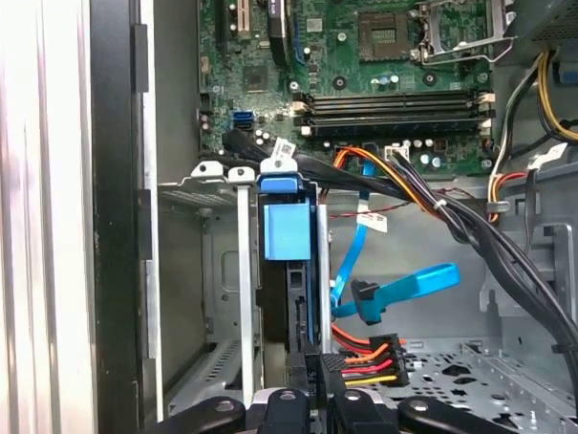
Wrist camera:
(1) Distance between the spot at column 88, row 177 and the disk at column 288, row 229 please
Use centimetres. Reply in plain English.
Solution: A straight line from the spot at column 88, row 177 to the disk at column 288, row 229 would be 25.7 cm long.
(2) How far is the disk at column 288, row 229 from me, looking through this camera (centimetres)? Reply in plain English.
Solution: From where the picture was taken, the disk at column 288, row 229 is about 17.7 cm away.
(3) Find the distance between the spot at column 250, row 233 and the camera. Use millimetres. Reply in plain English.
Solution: In camera coordinates, the spot at column 250, row 233 has a depth of 185 mm.
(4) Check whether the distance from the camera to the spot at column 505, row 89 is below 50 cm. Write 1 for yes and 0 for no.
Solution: 1
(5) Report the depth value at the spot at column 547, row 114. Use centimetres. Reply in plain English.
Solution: The range from the camera to the spot at column 547, row 114 is 28.4 cm.
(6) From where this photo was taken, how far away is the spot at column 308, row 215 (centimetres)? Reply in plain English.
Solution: The distance between the lens and the spot at column 308, row 215 is 17.8 cm.
